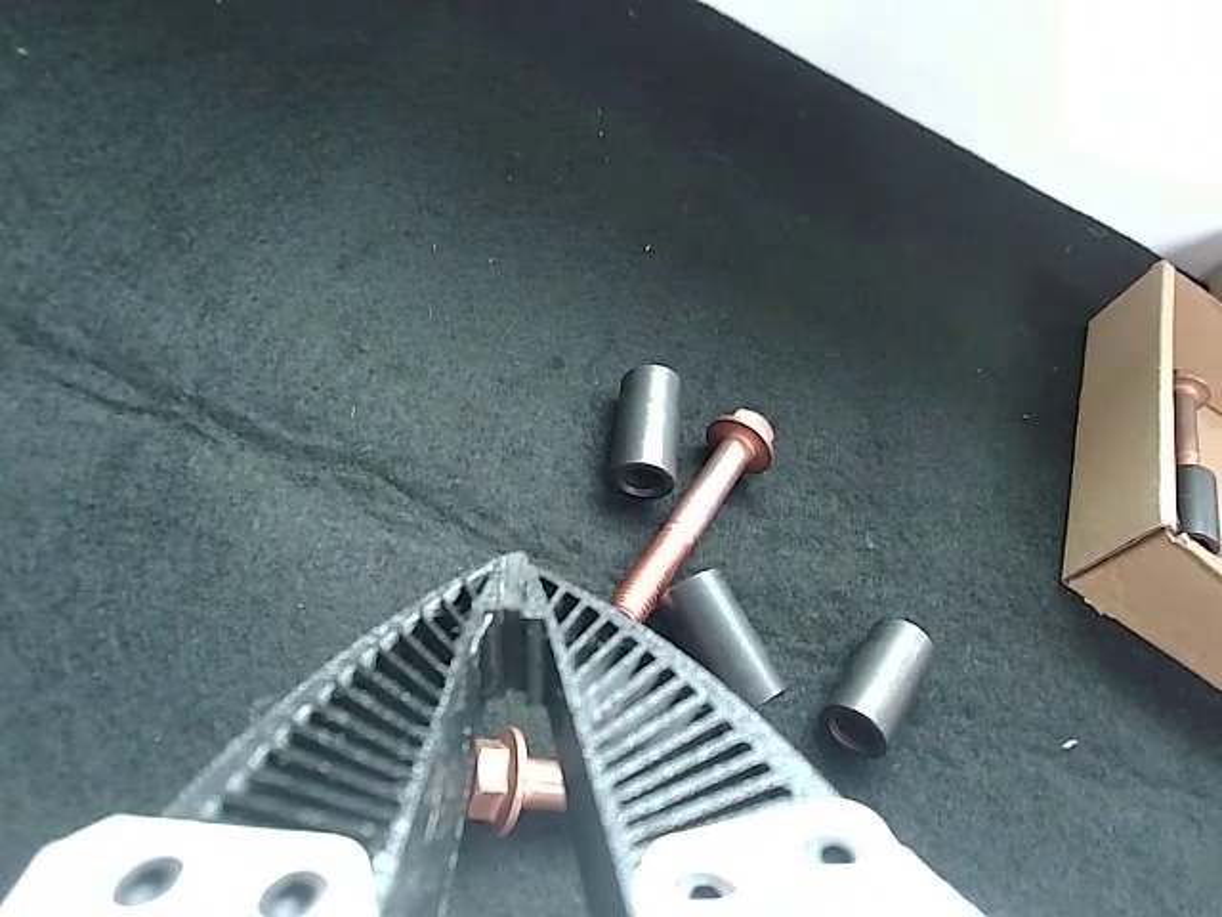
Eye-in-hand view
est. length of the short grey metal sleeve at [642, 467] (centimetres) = 4
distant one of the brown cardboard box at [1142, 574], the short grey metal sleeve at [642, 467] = brown cardboard box
